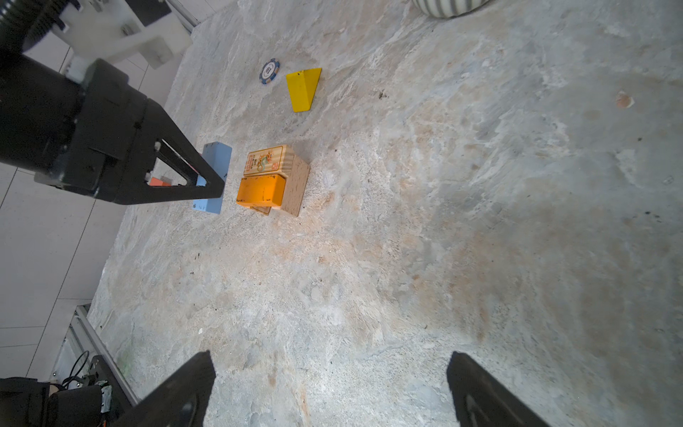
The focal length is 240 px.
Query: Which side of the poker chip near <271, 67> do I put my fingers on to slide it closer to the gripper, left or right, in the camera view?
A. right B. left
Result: B.
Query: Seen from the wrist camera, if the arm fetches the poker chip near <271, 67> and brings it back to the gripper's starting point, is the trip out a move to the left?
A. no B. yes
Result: B.
